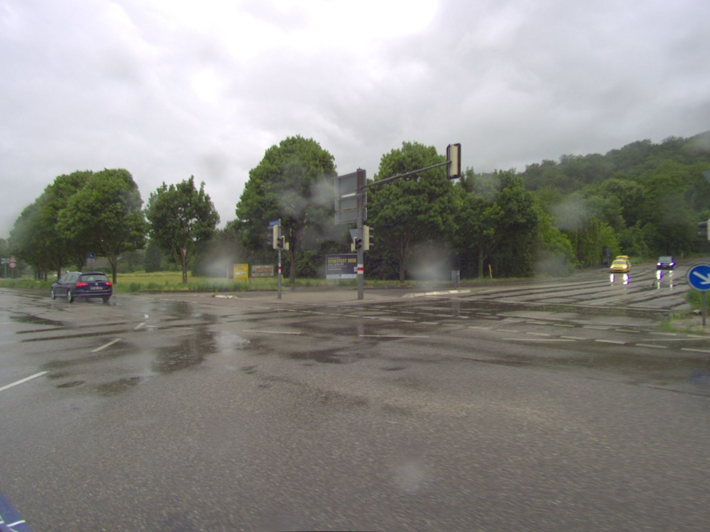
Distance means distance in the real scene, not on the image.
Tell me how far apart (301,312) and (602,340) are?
9.22 metres

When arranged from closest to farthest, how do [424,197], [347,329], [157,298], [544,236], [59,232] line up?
[347,329] → [157,298] → [424,197] → [59,232] → [544,236]

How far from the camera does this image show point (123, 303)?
66.9 feet

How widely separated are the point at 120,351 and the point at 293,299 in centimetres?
2602

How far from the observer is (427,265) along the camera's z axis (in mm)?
50816

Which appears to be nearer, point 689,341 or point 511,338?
point 511,338

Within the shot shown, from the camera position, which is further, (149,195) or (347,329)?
(149,195)

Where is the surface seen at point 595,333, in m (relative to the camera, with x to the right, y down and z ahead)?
(5.51, 1.50, 10.49)

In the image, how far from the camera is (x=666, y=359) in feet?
37.0

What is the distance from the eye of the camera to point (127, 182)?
1633 inches

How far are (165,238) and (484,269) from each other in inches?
1220

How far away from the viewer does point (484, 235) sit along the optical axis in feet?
143

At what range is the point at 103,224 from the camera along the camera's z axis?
39022mm

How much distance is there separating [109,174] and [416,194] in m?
29.0

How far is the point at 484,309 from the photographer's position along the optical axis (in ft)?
141

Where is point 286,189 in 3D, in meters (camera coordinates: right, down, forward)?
(-5.35, -5.81, 34.11)

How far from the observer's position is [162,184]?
3806 centimetres

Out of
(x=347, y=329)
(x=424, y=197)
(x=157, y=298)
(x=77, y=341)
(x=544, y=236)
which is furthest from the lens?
(x=544, y=236)

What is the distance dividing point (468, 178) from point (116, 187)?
32865 mm

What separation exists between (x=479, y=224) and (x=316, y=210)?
1444cm

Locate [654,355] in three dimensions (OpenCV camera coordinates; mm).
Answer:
(7507, 2183, 11545)

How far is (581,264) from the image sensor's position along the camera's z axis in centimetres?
6076
